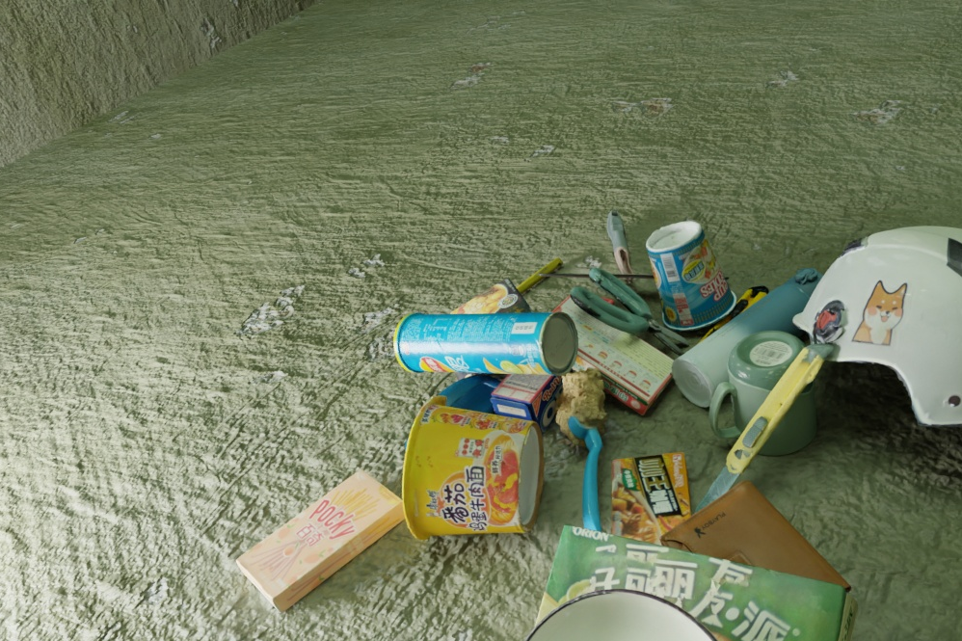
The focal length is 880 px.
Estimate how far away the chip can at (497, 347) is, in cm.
99.0
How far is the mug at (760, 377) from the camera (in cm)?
89.3
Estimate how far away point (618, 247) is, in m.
1.230
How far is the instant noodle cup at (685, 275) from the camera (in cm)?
108.8
